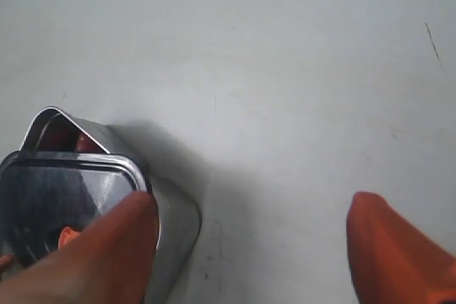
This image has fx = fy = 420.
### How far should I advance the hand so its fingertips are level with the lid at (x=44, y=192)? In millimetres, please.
239

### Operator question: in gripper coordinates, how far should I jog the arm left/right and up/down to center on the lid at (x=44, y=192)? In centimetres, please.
19 left and 13 down

